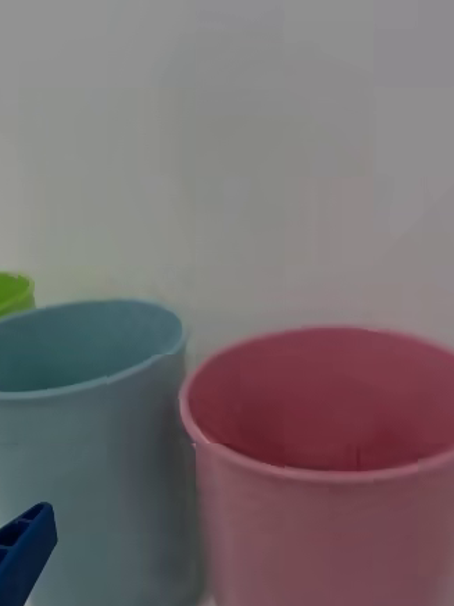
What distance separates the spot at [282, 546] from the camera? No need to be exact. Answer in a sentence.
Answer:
Relative to the camera, the spot at [282, 546] sits at a depth of 0.23 m.
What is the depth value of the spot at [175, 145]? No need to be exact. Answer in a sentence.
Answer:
From the lens, the spot at [175, 145] is about 0.45 m away.
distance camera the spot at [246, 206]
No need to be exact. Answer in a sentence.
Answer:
The spot at [246, 206] has a depth from the camera of 0.43 m.
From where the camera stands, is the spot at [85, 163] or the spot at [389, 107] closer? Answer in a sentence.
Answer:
Between the spot at [85, 163] and the spot at [389, 107], the one more in the foreground is the spot at [389, 107].
